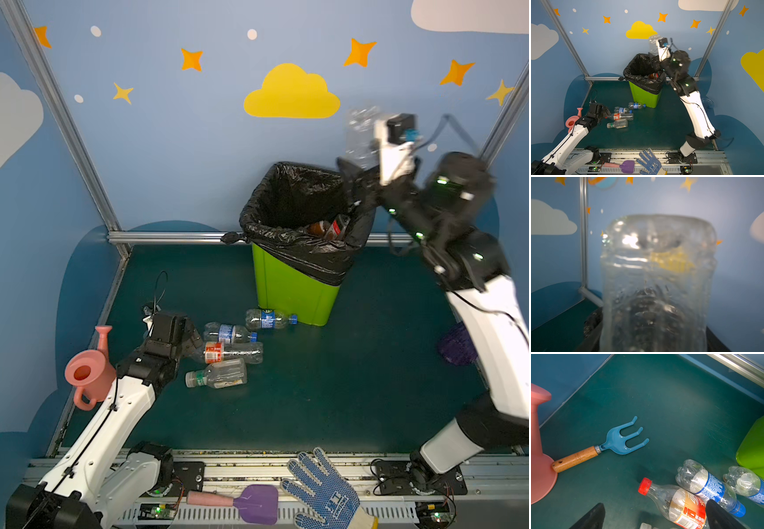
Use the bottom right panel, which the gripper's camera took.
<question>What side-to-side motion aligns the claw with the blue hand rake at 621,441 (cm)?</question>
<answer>Left: 7.6 centimeters.</answer>
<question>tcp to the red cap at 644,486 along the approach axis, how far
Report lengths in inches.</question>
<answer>3.0 inches.</answer>
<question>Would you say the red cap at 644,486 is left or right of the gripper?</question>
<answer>Left.</answer>
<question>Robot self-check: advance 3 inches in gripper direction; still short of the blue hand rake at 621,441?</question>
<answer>Yep.</answer>
